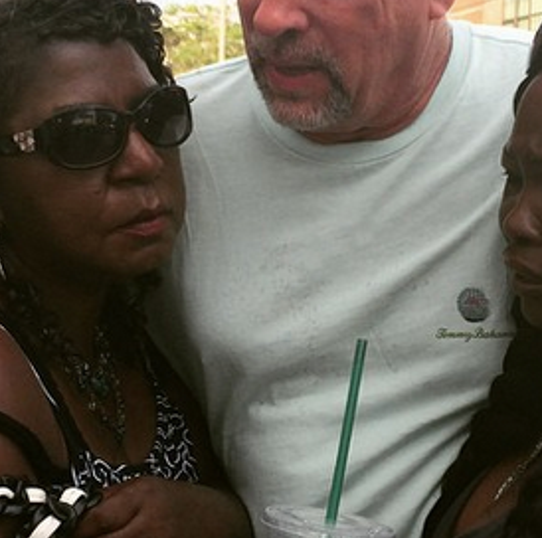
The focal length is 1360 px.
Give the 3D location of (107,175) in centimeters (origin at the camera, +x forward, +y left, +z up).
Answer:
(200, 24, 14)

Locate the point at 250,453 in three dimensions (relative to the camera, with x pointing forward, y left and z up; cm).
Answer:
(232, 4, -32)

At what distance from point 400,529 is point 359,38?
2.73ft

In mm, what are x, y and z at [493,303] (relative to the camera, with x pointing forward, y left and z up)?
(2304, -379, -59)

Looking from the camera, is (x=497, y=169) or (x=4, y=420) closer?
(x=4, y=420)

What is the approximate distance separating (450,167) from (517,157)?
0.46 meters

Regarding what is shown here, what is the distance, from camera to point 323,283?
2.38 m

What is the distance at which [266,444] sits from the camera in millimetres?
2318

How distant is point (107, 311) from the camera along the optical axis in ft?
7.35

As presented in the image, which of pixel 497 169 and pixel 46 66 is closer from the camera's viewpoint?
pixel 46 66

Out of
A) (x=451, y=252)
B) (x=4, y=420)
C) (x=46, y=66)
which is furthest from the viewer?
(x=451, y=252)

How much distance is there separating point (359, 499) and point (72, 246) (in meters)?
0.66

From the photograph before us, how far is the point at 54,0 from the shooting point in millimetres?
2034

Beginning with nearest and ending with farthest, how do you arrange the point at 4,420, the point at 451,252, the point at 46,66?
1. the point at 4,420
2. the point at 46,66
3. the point at 451,252

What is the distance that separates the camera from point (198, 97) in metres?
2.62

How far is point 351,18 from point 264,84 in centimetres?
19

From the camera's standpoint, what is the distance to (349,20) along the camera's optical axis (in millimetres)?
2305

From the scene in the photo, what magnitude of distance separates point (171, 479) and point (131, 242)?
1.20 ft

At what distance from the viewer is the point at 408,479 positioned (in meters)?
2.27

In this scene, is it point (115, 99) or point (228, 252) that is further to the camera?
point (228, 252)

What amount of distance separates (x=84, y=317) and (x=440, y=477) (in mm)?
656

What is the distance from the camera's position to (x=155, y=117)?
6.77ft

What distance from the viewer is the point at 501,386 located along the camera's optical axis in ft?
7.13
